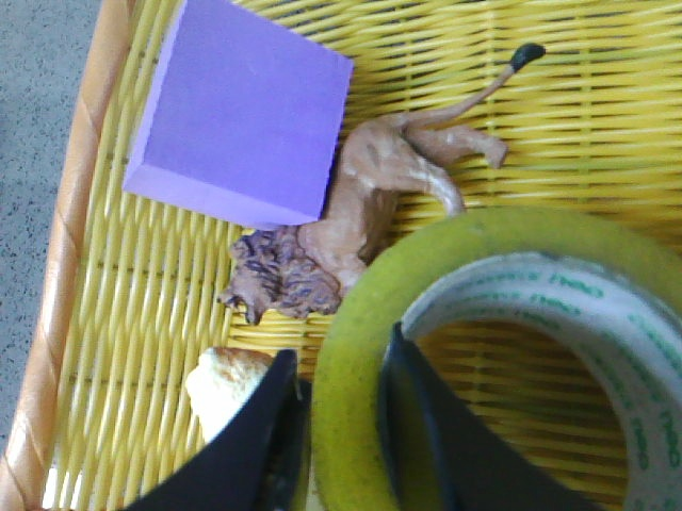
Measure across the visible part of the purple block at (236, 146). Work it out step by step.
Actual size ≈ 7.3 cm
Opposite edges: (216, 216), (273, 22)
Size in the image = √((273 - 216)² + (216 - 22)²) = 202 px
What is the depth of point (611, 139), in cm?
18.7
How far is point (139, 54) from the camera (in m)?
0.213
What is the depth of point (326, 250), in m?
0.188
